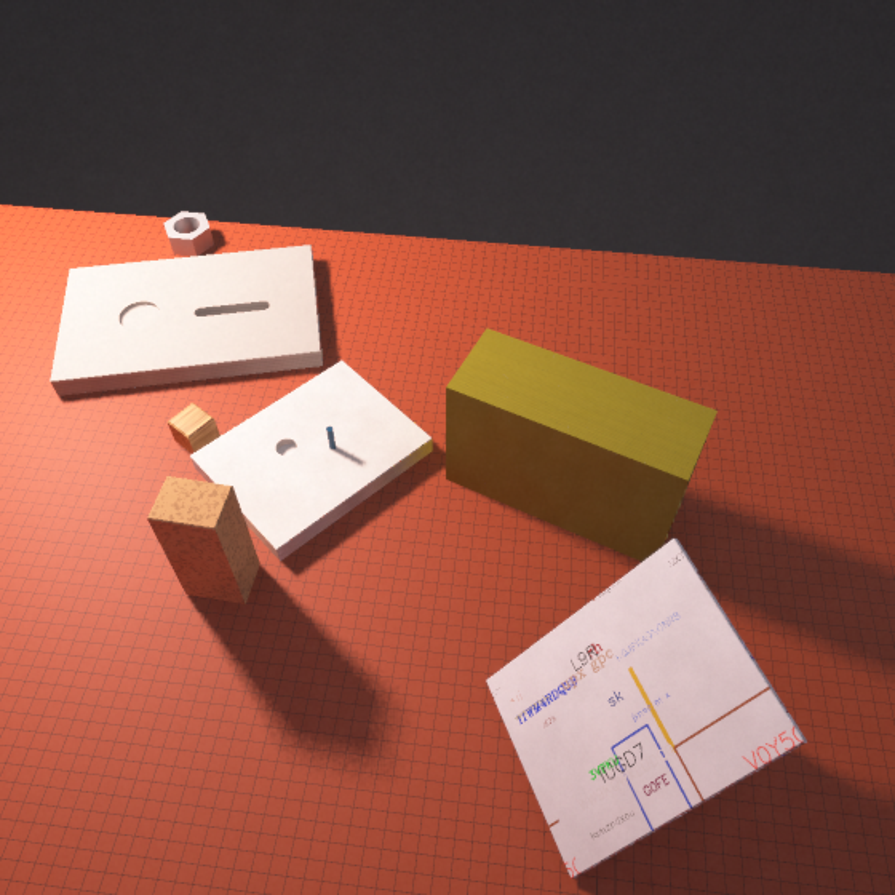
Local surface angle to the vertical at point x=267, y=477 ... 90°
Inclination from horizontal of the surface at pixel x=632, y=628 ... 44°
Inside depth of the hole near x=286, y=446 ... 7 millimetres
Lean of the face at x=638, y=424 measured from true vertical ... 90°
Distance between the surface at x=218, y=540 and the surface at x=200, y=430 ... 153 millimetres
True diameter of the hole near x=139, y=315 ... 34 millimetres
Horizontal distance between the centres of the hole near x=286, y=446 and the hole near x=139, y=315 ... 198 millimetres
